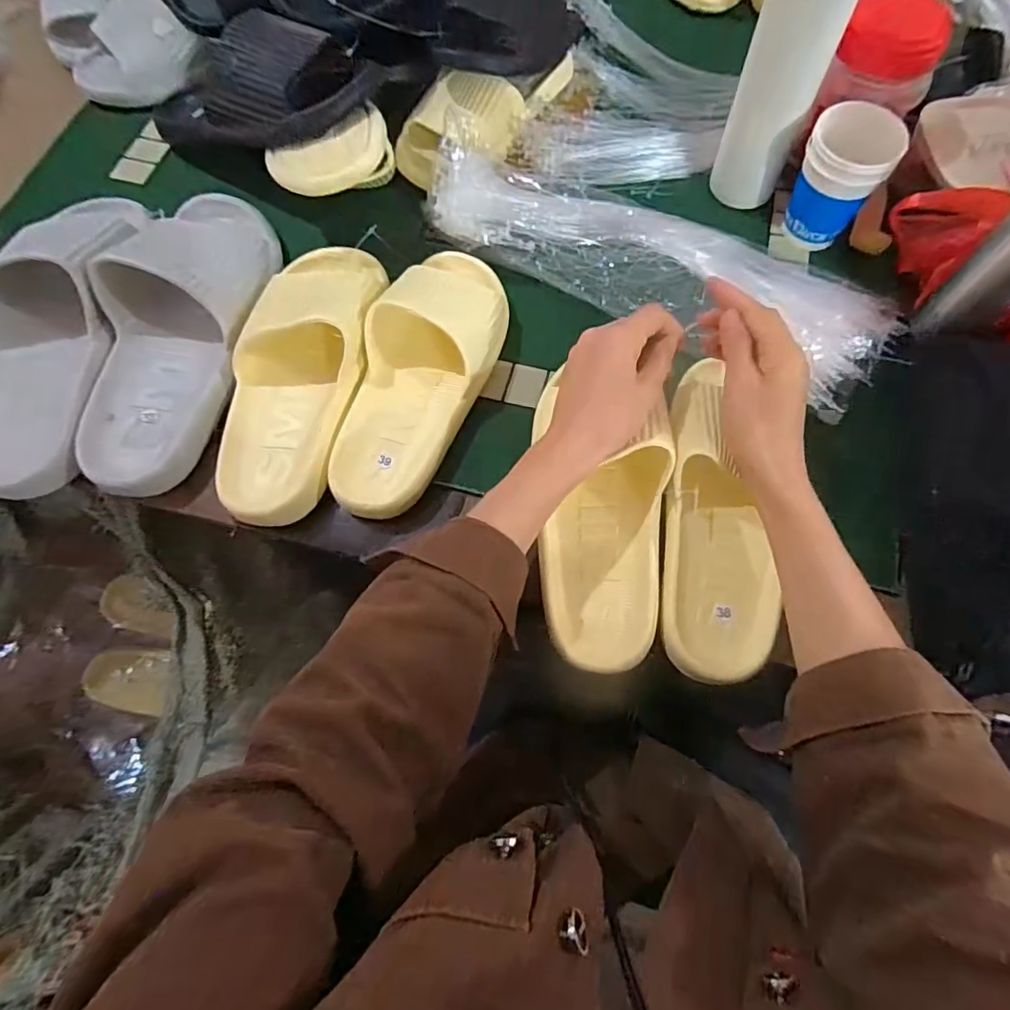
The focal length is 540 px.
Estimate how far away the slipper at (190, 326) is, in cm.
44.7
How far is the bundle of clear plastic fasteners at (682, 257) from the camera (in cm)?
45.7
